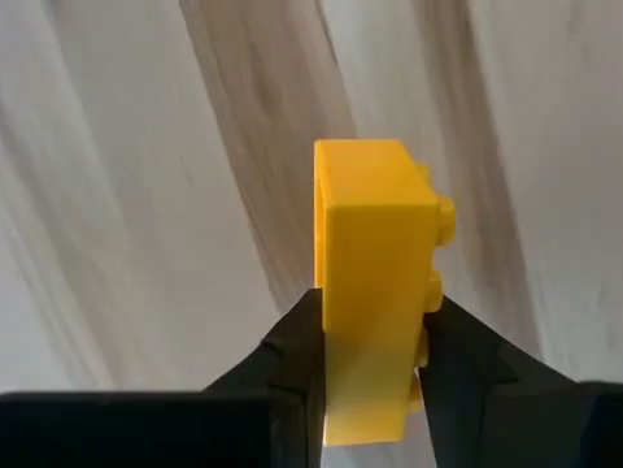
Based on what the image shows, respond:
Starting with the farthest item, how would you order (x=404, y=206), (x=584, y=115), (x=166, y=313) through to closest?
(x=166, y=313) → (x=584, y=115) → (x=404, y=206)

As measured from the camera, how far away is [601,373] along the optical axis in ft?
0.46

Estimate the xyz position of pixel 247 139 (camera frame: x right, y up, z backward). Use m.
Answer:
(-0.021, 0.031, -0.139)

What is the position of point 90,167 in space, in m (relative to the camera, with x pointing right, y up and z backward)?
(-0.075, 0.023, -0.146)

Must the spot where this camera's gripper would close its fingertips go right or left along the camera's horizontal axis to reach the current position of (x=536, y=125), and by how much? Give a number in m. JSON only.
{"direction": "right", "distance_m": 0.055}

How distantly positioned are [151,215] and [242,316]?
0.153 ft

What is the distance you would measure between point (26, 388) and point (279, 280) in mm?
106

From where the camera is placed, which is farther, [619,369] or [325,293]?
[619,369]

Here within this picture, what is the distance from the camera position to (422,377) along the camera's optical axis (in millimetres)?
88

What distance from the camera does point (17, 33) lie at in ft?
0.46

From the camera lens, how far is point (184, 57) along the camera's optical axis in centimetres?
13.7

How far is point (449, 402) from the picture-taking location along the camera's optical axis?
73 mm

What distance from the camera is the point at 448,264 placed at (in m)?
0.14

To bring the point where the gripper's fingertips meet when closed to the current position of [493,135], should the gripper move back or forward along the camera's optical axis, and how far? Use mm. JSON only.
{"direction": "forward", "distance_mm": 23}

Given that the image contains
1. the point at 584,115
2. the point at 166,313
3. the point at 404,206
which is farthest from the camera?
the point at 166,313

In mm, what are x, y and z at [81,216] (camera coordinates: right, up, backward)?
(-79, 6, -149)

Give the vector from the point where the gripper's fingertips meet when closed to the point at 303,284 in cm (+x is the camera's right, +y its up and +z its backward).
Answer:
(-1.9, 0.3, -3.6)

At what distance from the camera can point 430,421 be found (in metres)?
0.08

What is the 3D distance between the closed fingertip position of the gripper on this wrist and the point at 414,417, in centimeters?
6.6

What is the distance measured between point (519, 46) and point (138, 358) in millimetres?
166

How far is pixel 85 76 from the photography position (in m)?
0.14

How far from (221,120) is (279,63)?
1.03 inches

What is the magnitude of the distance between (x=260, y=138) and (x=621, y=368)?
14.6cm

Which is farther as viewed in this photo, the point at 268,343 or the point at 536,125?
the point at 536,125

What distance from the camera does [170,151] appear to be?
0.14 metres

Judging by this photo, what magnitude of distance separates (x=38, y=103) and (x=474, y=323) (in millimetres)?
151

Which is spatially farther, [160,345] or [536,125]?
[160,345]
